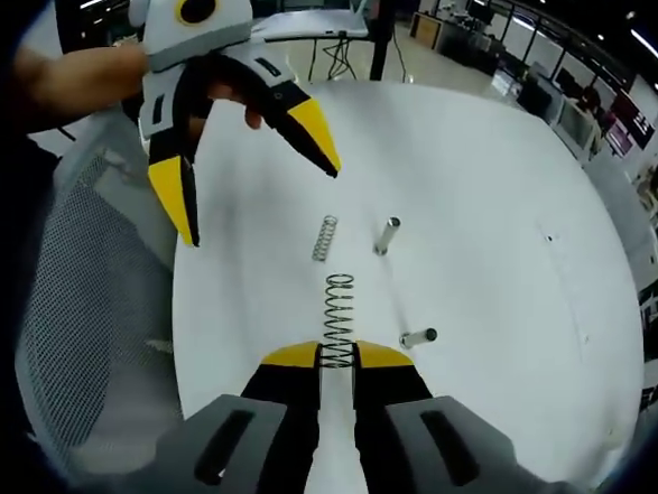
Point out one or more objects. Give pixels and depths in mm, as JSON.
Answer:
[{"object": "loose spring", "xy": [325, 239], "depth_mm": 263}]

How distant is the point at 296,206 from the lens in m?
0.287

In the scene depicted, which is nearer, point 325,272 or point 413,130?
point 325,272

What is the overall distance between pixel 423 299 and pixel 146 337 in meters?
0.325

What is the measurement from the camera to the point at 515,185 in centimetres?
34.6

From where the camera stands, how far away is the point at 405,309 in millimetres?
234

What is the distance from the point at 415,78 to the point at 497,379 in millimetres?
3224

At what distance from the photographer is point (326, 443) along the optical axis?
0.550 feet

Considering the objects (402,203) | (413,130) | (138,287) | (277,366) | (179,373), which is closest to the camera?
(277,366)

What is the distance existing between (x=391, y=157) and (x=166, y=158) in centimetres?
31.8

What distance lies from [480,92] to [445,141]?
3641mm

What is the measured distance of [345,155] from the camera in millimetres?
337

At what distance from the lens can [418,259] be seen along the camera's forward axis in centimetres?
26.3

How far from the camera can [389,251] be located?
0.870 ft

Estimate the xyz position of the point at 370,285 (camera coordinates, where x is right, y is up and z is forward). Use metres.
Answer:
(0.044, -0.040, 0.246)

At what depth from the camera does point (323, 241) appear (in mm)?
261

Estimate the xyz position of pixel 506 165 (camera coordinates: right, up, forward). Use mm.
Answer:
(369, 167, 372)

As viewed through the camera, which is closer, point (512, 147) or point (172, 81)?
point (172, 81)
